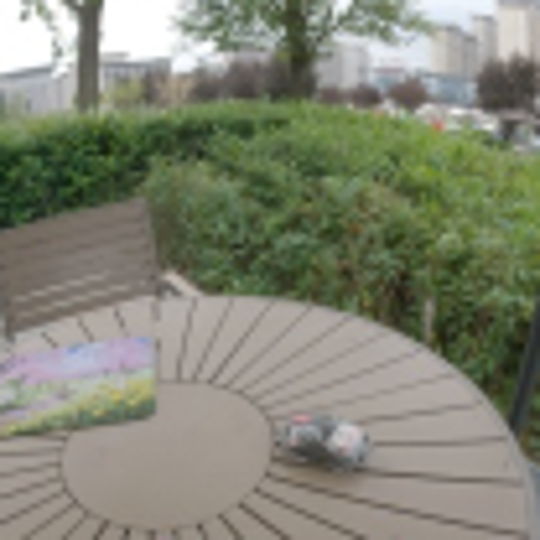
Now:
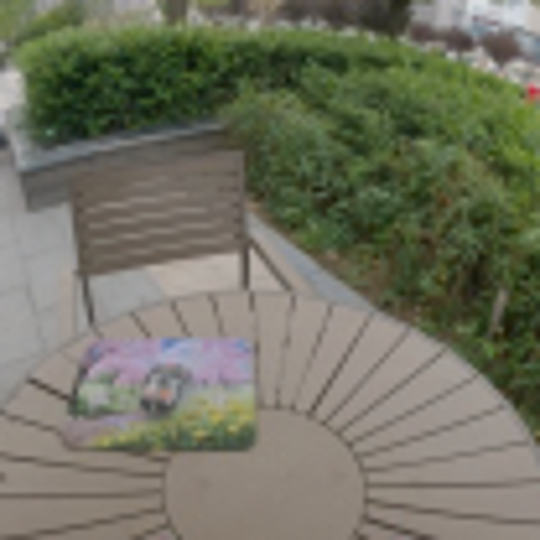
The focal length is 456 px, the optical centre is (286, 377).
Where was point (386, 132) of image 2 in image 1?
[295, 181]
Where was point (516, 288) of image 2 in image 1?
[441, 294]
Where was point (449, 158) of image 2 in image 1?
[355, 189]
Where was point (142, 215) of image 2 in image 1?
[58, 269]
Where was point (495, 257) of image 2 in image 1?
[416, 271]
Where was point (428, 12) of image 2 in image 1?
[332, 73]
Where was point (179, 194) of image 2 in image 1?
[90, 245]
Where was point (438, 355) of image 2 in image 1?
[343, 321]
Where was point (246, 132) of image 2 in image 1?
[162, 205]
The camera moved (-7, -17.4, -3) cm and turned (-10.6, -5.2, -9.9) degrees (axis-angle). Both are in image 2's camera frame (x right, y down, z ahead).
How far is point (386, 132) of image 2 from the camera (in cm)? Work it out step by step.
In image 1: (295, 181)
Lens distortion: too large to triangulate
Depth ≈ 241.8 cm
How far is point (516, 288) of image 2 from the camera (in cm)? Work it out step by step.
In image 1: (441, 294)
Lens distortion: too large to triangulate
Depth ≈ 176.2 cm
